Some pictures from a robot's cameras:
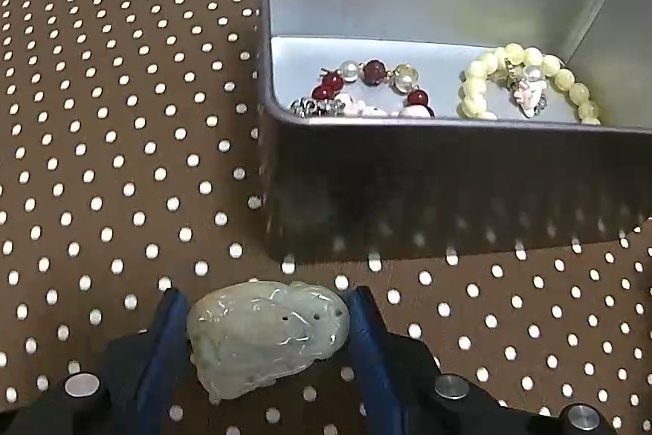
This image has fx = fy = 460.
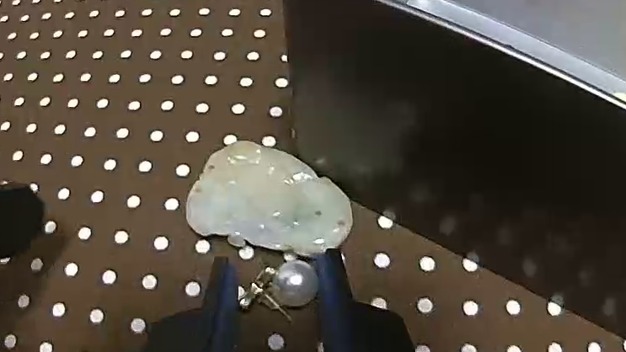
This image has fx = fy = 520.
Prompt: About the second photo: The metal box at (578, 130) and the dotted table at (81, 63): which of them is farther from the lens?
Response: Ranking the metal box at (578, 130) and the dotted table at (81, 63) by depth, the farther comes out as the dotted table.

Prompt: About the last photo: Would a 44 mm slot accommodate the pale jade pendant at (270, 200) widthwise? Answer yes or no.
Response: Yes

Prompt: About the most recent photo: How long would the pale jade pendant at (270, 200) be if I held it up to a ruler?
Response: The estimate for the length of the pale jade pendant at (270, 200) is 43 mm.

